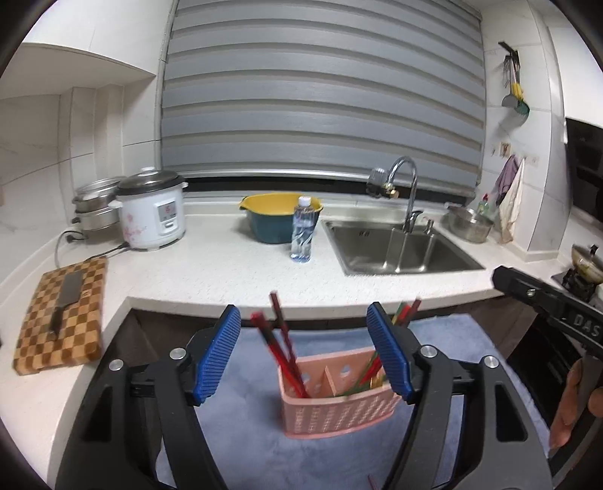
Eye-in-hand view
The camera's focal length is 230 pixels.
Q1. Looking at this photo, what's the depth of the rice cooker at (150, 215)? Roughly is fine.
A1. 23 inches

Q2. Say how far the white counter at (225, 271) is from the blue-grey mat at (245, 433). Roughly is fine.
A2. 16 inches

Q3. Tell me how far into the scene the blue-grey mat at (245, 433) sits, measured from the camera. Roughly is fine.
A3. 10 inches

